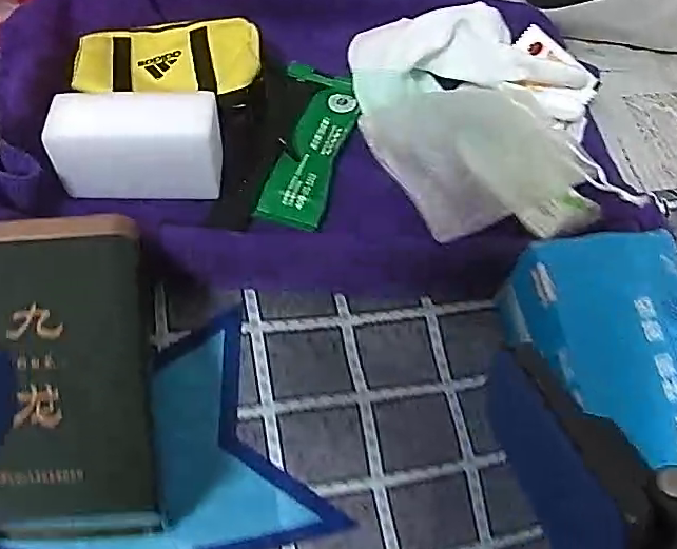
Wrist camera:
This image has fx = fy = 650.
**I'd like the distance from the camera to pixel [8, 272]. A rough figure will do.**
9 inches.

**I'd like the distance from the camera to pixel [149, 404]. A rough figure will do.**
9 inches.

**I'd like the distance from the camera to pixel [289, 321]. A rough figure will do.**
12 inches.

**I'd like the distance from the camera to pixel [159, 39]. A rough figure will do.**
14 inches.

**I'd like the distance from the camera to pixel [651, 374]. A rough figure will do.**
10 inches.

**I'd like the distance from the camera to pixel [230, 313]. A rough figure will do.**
12 inches.

